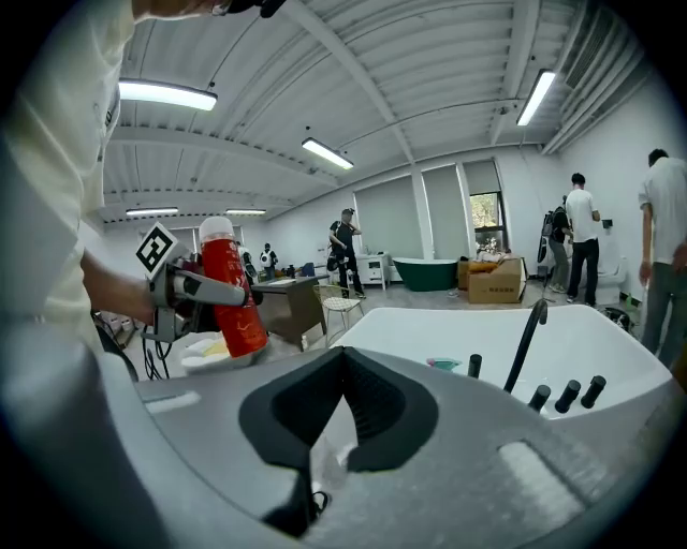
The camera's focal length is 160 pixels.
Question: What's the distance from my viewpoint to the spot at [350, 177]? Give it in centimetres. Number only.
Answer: 360

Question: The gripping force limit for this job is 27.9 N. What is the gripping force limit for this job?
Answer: The gripping force limit is 27.9 N.

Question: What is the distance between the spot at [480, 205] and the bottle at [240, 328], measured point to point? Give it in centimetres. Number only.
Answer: 408

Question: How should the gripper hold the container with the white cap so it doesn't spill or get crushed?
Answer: Upright, with a gentle, firm grip

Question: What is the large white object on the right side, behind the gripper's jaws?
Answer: It is a white bathtub with a black faucet.

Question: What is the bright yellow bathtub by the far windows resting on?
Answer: That tub is dark green; it's on the floor.

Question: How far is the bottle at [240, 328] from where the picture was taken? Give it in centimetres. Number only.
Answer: 18

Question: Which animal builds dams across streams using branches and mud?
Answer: The beaver

